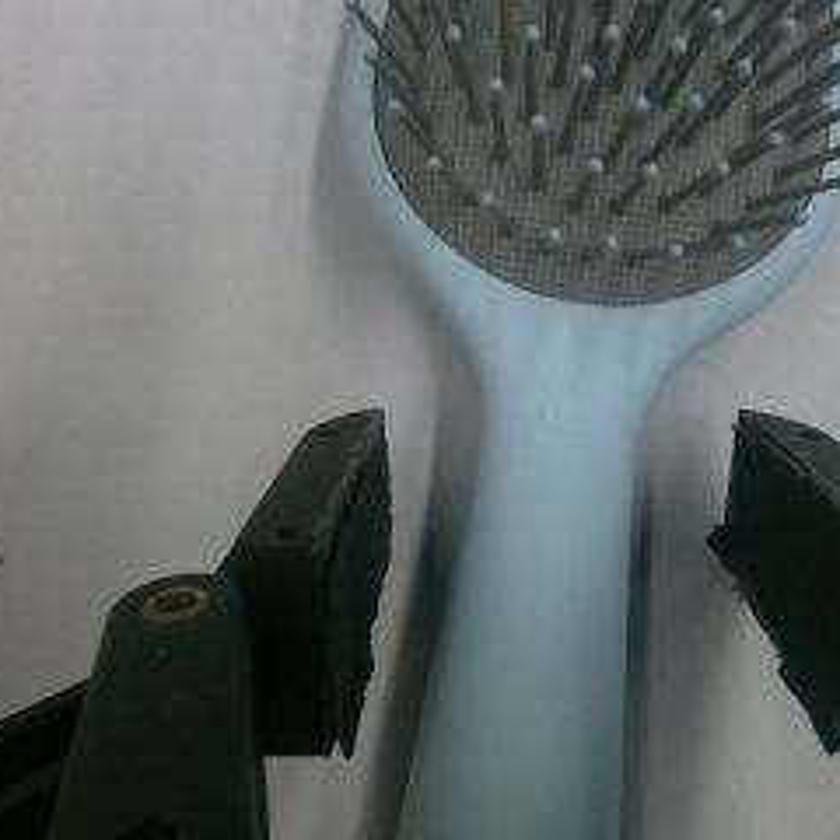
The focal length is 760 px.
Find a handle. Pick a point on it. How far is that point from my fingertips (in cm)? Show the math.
Where the fingertips would meet: pixel (558, 470), depth ≈ 11.4 cm
Handle: pixel (516, 771), depth ≈ 8.5 cm
Forward = object depth - fingertip depth = 8.5 - 11.4 = -2.9 cm
Right of the fingertips ≈ -0.7 cm
Down from the fingertips ≈ 3.2 cm
Straight-line distance = sqrt(forward^2 + right^2 + down^2) = sqrt((-2.9)^2 + (-0.7)^2 + 3.2^2) = 4.4 cm
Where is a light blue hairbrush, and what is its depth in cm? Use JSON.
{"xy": [600, 145], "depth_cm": 8.6}
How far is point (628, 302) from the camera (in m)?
0.097
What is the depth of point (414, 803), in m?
0.090
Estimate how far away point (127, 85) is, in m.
0.123
